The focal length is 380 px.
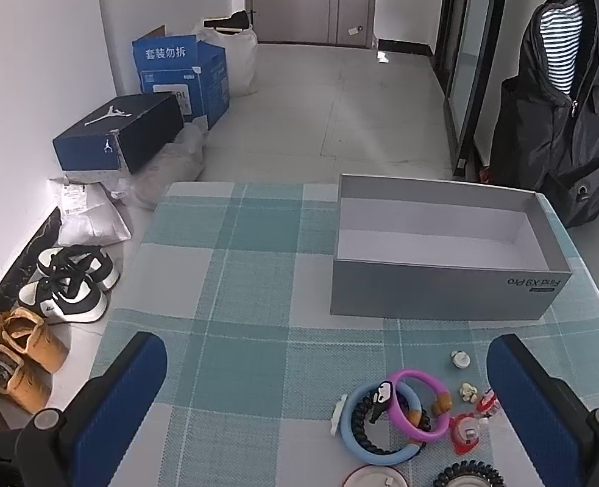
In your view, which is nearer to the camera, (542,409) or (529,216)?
(542,409)

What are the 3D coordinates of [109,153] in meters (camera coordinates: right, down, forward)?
(-0.498, -0.229, 0.870)

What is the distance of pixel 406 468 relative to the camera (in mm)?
200

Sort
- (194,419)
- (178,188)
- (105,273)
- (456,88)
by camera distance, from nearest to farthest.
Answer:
(194,419) → (178,188) → (105,273) → (456,88)

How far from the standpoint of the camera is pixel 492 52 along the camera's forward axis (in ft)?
2.705

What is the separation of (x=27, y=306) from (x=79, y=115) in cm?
60.5

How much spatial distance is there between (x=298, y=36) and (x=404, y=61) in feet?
2.403

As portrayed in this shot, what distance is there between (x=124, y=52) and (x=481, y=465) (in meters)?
1.498

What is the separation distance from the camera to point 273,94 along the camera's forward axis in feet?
5.329

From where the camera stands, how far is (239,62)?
4.735 ft

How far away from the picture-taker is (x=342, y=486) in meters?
0.194

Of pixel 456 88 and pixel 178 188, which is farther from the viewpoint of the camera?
pixel 456 88

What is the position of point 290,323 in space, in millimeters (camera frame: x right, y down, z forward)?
(-7, 61, 280)

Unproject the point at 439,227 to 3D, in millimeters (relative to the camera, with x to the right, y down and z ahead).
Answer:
(128, -15, 328)

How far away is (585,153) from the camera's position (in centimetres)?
41.3

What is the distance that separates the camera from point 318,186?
1.292ft

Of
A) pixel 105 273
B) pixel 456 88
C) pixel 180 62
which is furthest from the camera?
pixel 456 88

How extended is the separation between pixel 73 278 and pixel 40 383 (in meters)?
0.251

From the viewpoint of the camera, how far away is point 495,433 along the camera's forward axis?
0.208 metres

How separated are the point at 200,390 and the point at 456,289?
19.2 cm

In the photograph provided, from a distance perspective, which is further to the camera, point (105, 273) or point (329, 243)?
point (105, 273)

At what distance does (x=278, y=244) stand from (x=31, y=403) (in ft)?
2.163

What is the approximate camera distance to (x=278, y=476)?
7.88 inches
